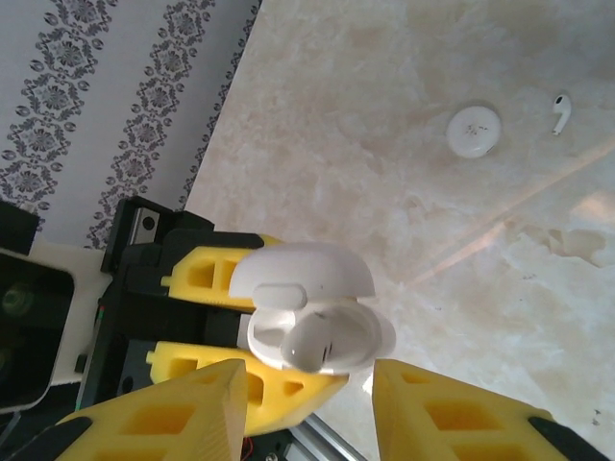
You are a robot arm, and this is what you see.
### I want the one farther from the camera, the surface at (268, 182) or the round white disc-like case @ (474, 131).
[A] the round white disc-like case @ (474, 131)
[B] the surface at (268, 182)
[B]

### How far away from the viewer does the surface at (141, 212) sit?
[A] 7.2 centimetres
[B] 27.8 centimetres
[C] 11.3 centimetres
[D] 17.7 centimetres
[D]

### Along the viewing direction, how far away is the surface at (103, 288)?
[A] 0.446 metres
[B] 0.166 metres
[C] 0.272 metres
[B]

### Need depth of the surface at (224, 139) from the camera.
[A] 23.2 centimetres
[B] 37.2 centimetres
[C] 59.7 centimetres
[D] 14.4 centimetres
[C]

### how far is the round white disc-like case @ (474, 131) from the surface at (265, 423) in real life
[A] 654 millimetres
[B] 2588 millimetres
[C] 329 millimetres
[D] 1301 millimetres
[C]

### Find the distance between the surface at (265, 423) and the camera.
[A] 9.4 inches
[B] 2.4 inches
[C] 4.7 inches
[C]

